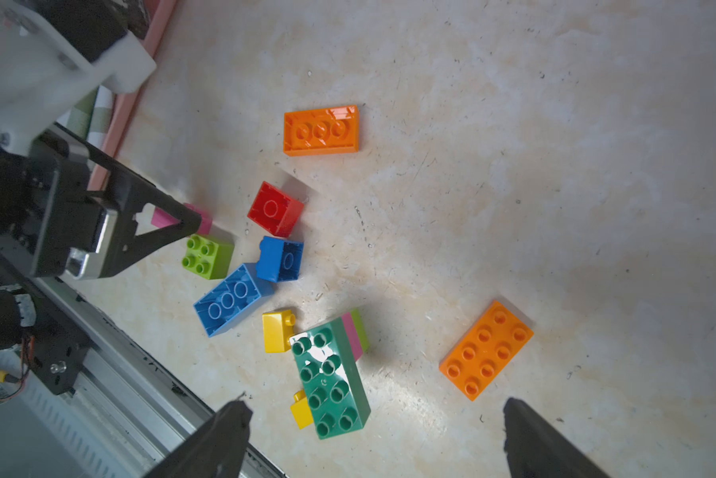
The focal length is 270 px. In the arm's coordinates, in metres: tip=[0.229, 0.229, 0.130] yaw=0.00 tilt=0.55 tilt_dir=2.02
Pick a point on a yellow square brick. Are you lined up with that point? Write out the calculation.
Yellow square brick: at (277, 321)
Spot straight below the gripper: (416, 328)
Gap right in the image ≈ -0.113 m
Gap up in the image ≈ 0.001 m
Image right, in the arm's axes = (cos(yaw), sin(yaw)) = (cos(0.00), sin(0.00)) = (1.000, 0.000)
Image up, in the arm's axes = (-sin(yaw), cos(yaw)) = (0.000, 1.000)
Move = gap right · image right + gap up · image up = -0.113 · (1.000, 0.000) + 0.001 · (0.000, 1.000) = (-0.113, 0.001) m
Goal = tip + move = (0.229, 0.229) + (-0.113, 0.001) = (0.116, 0.230) m
Distance to move = √((-0.113)² + 0.001²) = 0.113 m
Lined up (within 0.02 m)? 0.113 ≥ 0.02, so no
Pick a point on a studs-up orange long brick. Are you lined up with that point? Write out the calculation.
Studs-up orange long brick: at (499, 334)
Spot straight below the gripper: (416, 328)
Gap right in the image ≈ 0.059 m
Gap up in the image ≈ 0.002 m
Image right, in the arm's axes = (cos(yaw), sin(yaw)) = (cos(0.00), sin(0.00)) = (1.000, 0.000)
Image up, in the arm's axes = (-sin(yaw), cos(yaw)) = (0.000, 1.000)
Move = gap right · image right + gap up · image up = 0.059 · (1.000, 0.000) + 0.002 · (0.000, 1.000) = (0.059, 0.002) m
Goal = tip + move = (0.229, 0.229) + (0.059, 0.002) = (0.288, 0.231) m
Distance to move = √(0.059² + 0.002²) = 0.059 m
Lined up (within 0.02 m)? 0.059 ≥ 0.02, so no
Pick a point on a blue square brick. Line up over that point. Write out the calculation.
Blue square brick: at (279, 261)
Spot straight below the gripper: (416, 328)
Gap right in the image ≈ -0.101 m
Gap up in the image ≈ 0.047 m
Image right, in the arm's axes = (cos(yaw), sin(yaw)) = (cos(0.00), sin(0.00)) = (1.000, 0.000)
Image up, in the arm's axes = (-sin(yaw), cos(yaw)) = (0.000, 1.000)
Move = gap right · image right + gap up · image up = -0.101 · (1.000, 0.000) + 0.047 · (0.000, 1.000) = (-0.101, 0.047) m
Goal = tip + move = (0.229, 0.229) + (-0.101, 0.047) = (0.128, 0.276) m
Distance to move = √((-0.101)² + 0.047²) = 0.111 m
Lined up before moving (within 0.02 m)? 0.111 ≥ 0.02, so no
